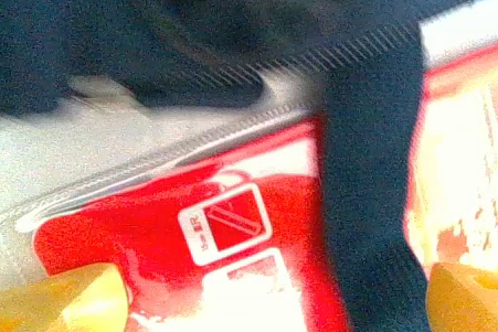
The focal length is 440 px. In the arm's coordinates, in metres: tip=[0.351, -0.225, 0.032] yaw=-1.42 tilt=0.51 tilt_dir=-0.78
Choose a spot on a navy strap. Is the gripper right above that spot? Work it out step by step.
Navy strap: pixel (371, 191)
Where the gripper would land: (255, 265)
Gap right in the image ≈ 0.028 m
Gap up in the image ≈ 0.016 m
Image right, in the arm's axes = (cos(yaw), sin(yaw)) = (cos(-1.42), sin(-1.42)) = (0.150, -0.989)
Image up, in the arm's axes = (-sin(yaw), cos(yaw)) = (0.989, 0.150)
Move = gap right × image right + gap up × image up = 0.028 × (0.150, -0.989) + 0.016 × (0.989, 0.150) = (0.020, -0.025) m
Goal = tip + move = (0.351, -0.225) + (0.020, -0.025) = (0.371, -0.250) m
Distance to move = √(0.020² + (-0.025)²) = 0.032 m
Lined up (within 0.02 m)? 0.032 ≥ 0.02, so no
